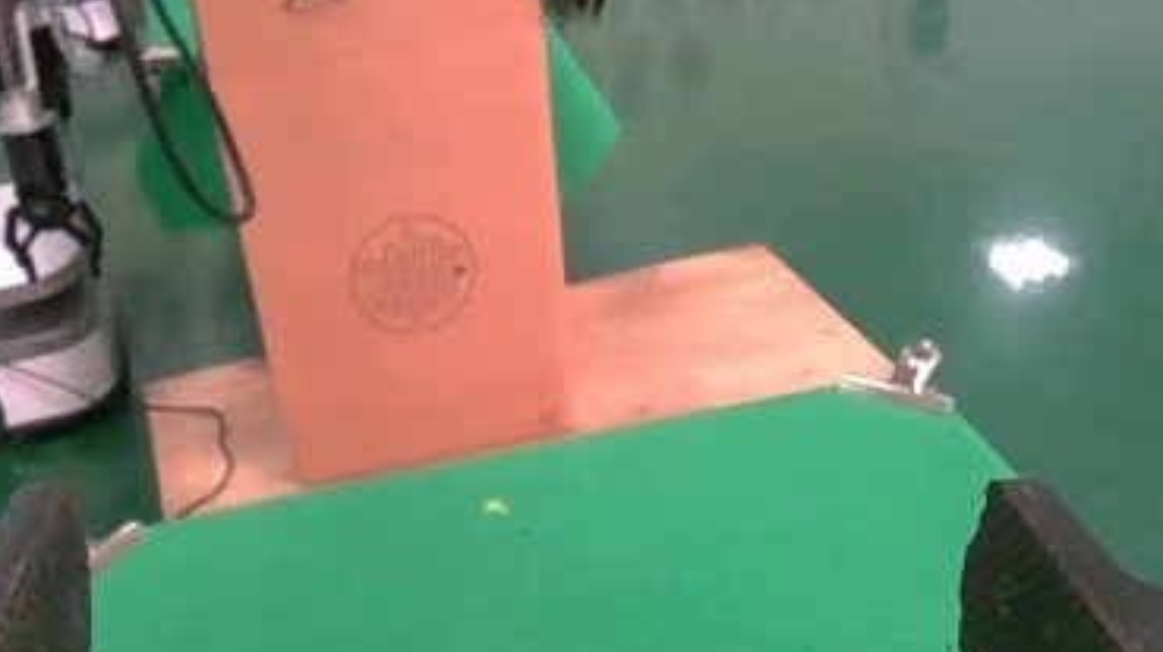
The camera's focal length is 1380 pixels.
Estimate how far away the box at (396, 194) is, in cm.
149.4
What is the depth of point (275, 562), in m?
0.790
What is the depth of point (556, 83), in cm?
164.0
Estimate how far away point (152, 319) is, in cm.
221.0
